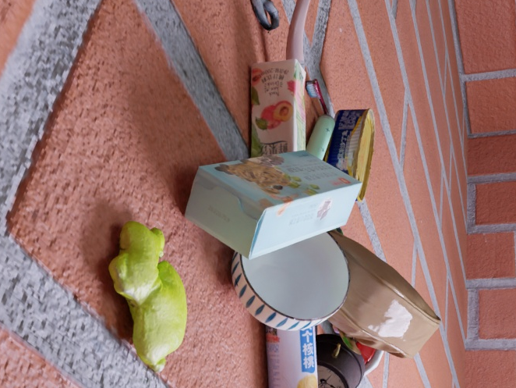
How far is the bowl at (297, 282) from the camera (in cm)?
70.3
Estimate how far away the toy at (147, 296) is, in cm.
51.7
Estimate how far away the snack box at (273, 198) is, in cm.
64.8
